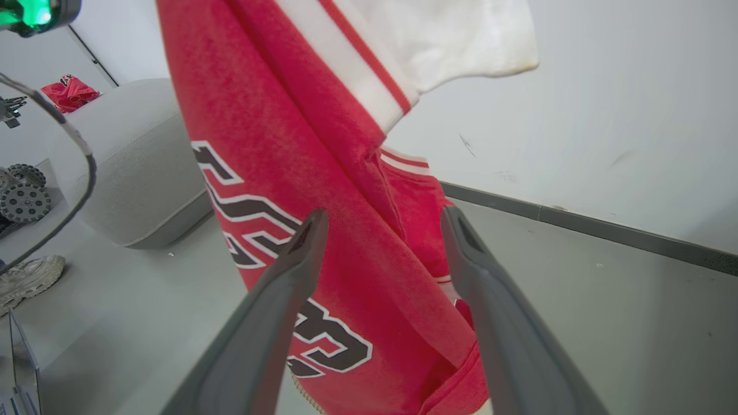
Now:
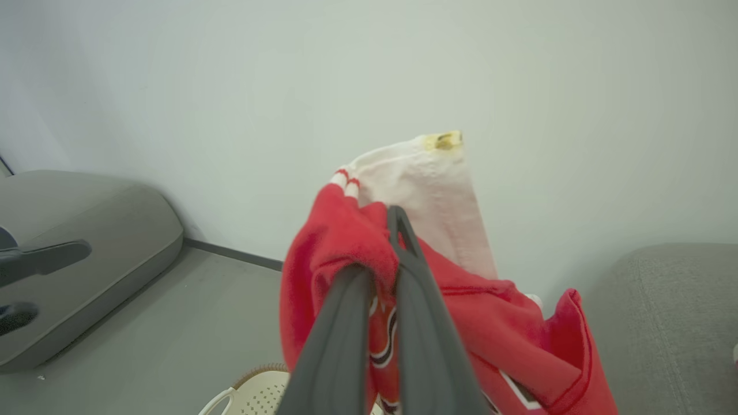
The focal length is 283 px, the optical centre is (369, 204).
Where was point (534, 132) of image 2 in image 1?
out of view
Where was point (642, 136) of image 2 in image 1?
out of view
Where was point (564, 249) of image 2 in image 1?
out of view
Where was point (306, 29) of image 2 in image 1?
out of view
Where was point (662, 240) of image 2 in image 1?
out of view
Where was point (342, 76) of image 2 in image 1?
out of view
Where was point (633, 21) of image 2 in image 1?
out of view
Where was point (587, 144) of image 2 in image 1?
out of view
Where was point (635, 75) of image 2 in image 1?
out of view
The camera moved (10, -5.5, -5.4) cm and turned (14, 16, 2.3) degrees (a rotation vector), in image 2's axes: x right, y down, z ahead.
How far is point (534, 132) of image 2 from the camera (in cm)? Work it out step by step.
Same point in image 1: out of view, so can't triangulate
Depth by eye ≈ 37.4 cm
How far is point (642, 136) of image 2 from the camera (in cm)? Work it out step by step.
Same point in image 1: out of view, so can't triangulate
Depth by eye ≈ 31.7 cm
